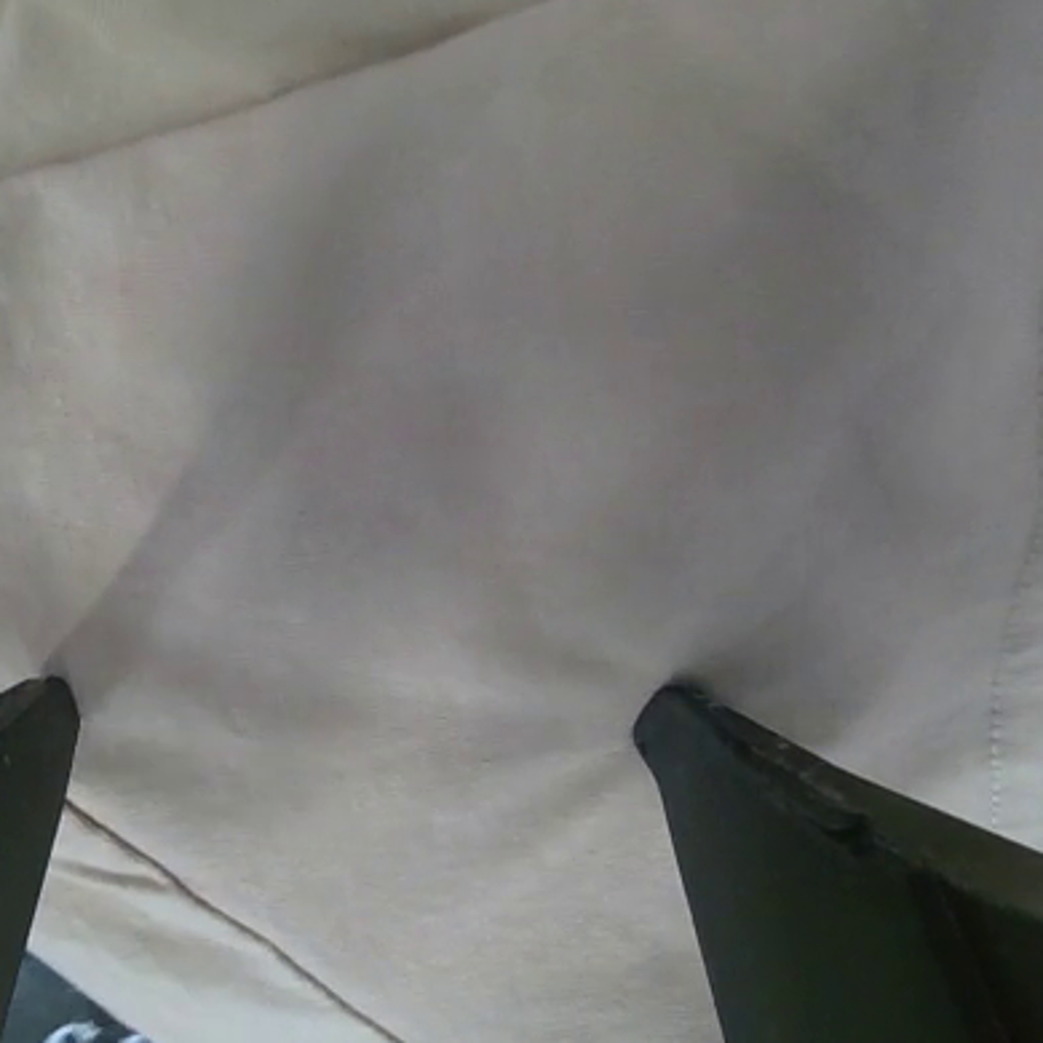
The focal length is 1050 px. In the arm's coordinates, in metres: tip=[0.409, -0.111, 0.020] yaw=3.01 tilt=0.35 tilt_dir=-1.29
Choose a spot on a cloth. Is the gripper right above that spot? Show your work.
Cloth: pixel (736, 327)
Going straight down, the gripper lands at: (366, 705)
Gap right in the picture ≈ 0.042 m
Gap up in the picture ≈ 0.057 m
Picture right, in the arm's axes = (cos(yaw), sin(yaw)) = (cos(3.01), sin(3.01)) = (-0.991, 0.131)
Picture up, in the arm's axes = (-sin(yaw), cos(yaw)) = (-0.131, -0.991)
Move = gap right · picture right + gap up · picture up = 0.042 · (-0.991, 0.131) + 0.057 · (-0.131, -0.991) = (-0.049, -0.051) m
New position = tip + move = (0.409, -0.111) + (-0.049, -0.051) = (0.360, -0.162) m
Distance to move = √((-0.049)² + (-0.051)²) = 0.071 m
Lined up (within 0.02 m)? 0.071 ≥ 0.02, so no
